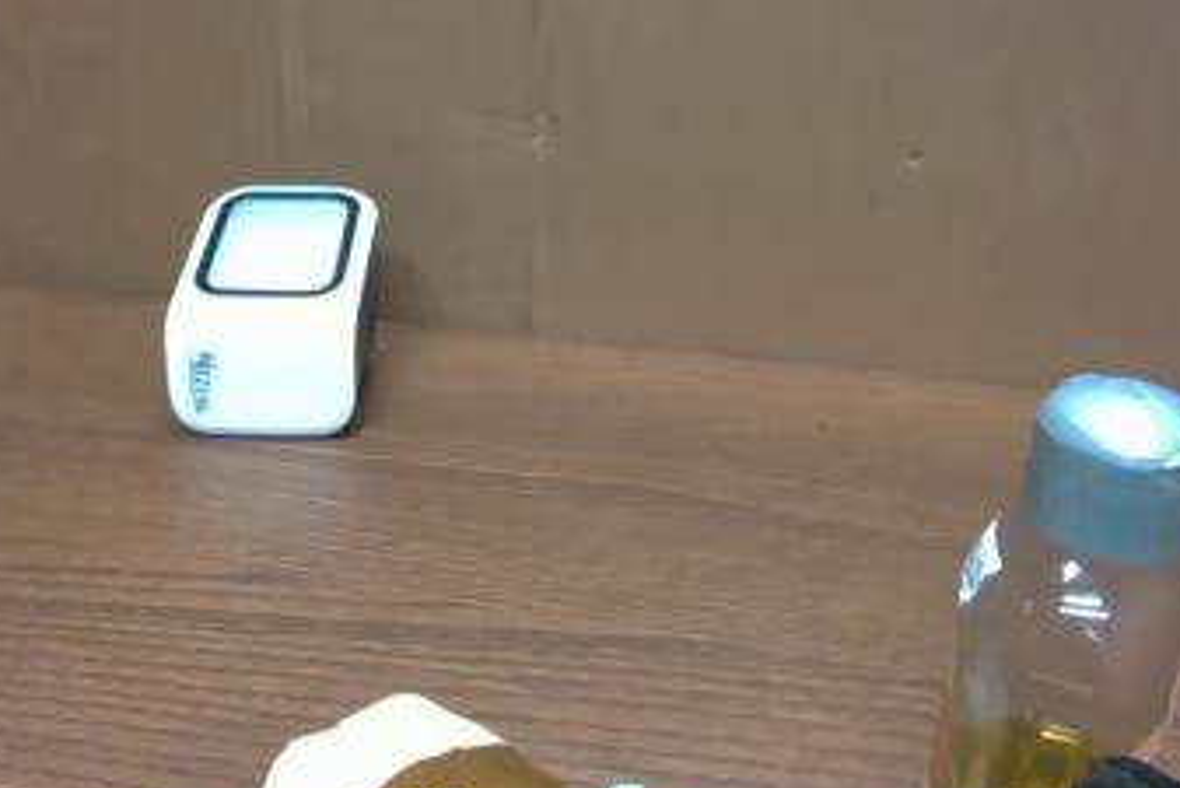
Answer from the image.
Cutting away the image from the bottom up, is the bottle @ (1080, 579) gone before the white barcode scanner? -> yes
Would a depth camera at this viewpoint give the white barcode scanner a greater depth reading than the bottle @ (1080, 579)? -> yes
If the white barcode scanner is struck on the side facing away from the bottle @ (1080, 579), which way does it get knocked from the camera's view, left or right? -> right
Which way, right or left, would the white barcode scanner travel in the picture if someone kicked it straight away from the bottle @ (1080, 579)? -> left
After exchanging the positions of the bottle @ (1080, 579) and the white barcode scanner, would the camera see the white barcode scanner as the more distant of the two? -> no
